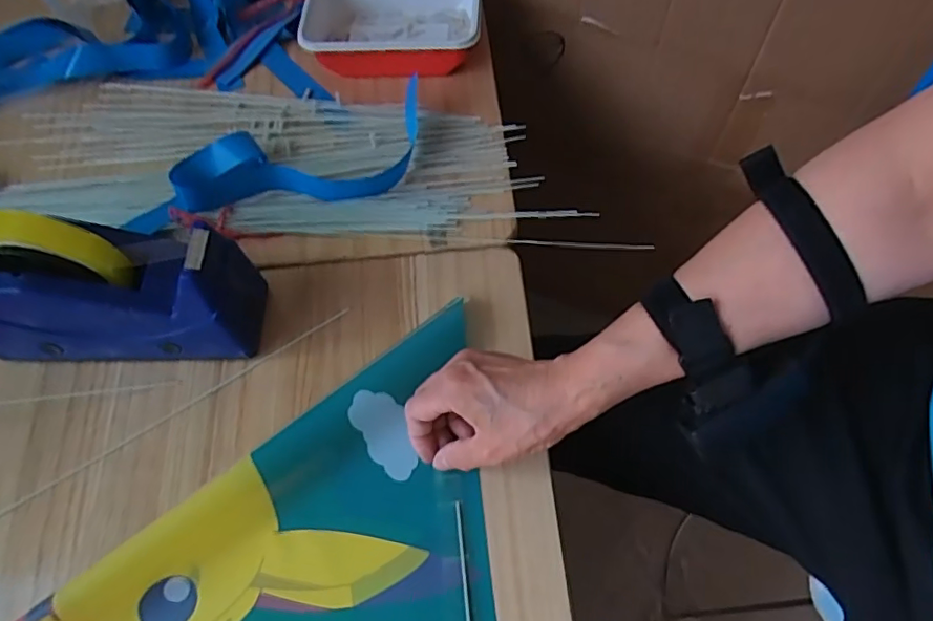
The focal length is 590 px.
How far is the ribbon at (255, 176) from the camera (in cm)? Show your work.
Opposite edges: (125, 226), (418, 139)
True size ~ 26.7 cm
Apparent size = sqrt((418 - 125)**2 + (226 - 139)**2) = 306 px
Depth = focal length * true size / apparent size = 590 * 26.7 / 306 = 51.5 cm
